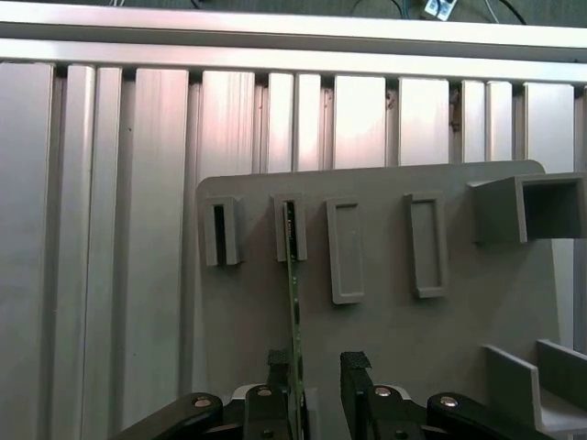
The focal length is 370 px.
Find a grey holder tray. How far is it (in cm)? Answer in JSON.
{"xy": [426, 269], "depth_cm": 20.1}
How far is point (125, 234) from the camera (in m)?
0.214
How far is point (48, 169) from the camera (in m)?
0.213
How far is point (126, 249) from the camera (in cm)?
21.4
